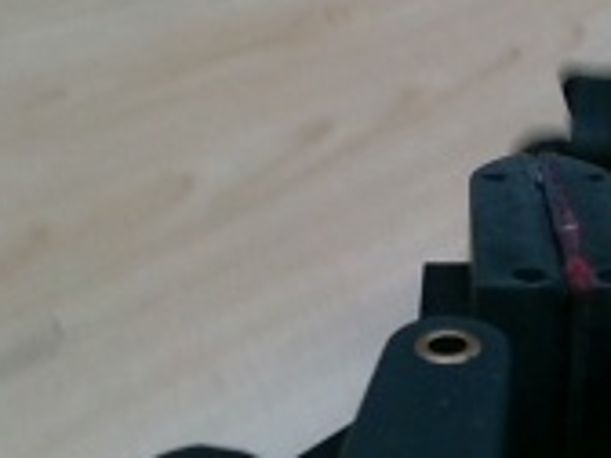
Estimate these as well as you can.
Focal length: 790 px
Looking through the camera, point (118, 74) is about 29 cm away.
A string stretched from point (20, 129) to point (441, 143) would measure 14 cm.
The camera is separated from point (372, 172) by 25 cm.
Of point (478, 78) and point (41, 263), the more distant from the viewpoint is point (478, 78).
